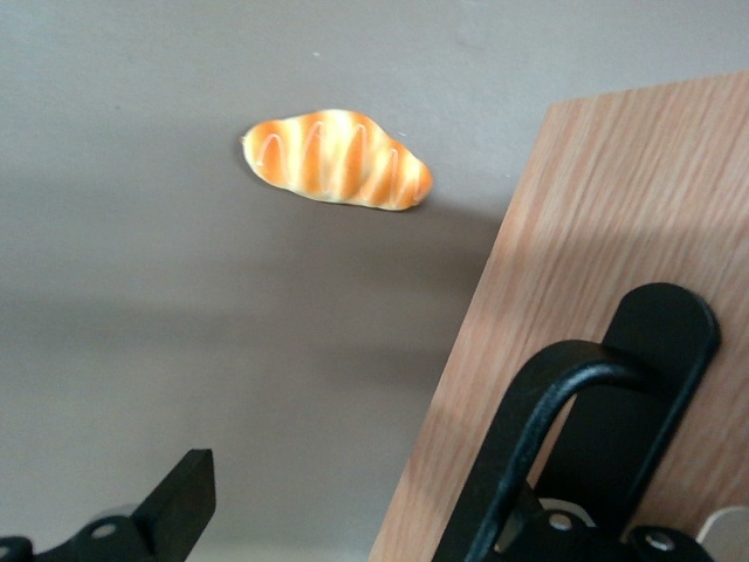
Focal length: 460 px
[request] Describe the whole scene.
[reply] A ridged, orange and cream piece that looks like a croissant lies on a plain grey surface. On the right is a light wood-grain panel with a black handle, and dark gripper parts show along the bottom edge. Soft shadows fall across the grey surface.
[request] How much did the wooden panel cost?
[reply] The photo can't tell me that.
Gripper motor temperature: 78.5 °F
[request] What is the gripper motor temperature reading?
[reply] 78.5 °F
[request] Before I do anything, I need to know how wide the croissant @ [337, 160] is. Use cm.
[reply] 6.1 centimetres.
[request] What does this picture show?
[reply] It shows a bread-like item with orange and cream ridges on a grey surface, beside a wood-grain panel with a black handle.
[request] Measure the croissant @ [337, 160] for me, longest side. Use cm.
[reply] 13.1 centimetres.
